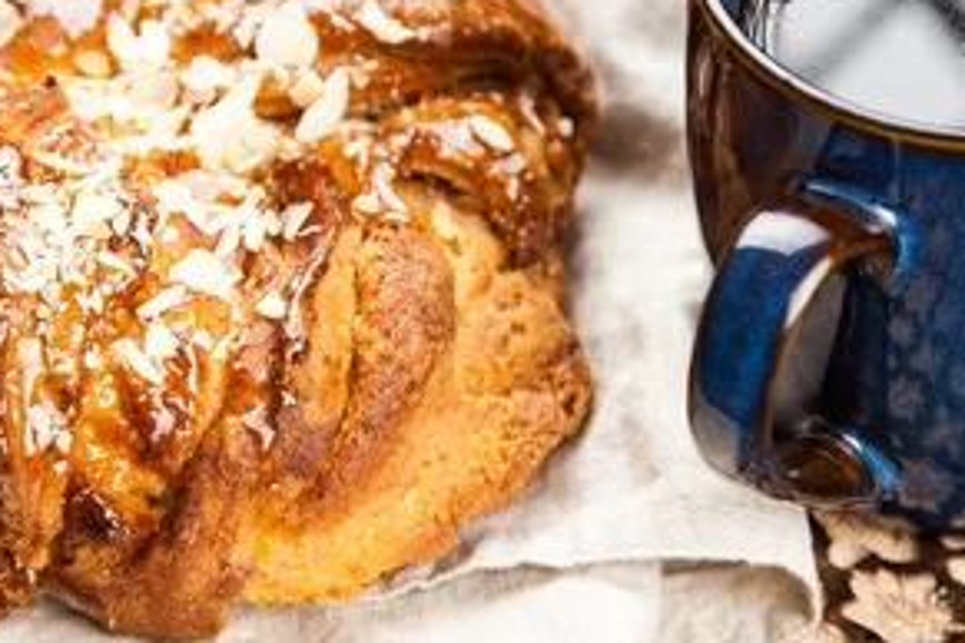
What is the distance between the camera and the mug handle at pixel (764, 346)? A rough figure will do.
Approximately 58 cm.
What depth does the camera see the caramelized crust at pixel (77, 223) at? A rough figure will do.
Approximately 62 cm.
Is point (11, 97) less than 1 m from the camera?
Yes.
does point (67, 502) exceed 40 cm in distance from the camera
Yes.
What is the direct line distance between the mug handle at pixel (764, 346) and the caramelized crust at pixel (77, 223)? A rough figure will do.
Approximately 11 cm.
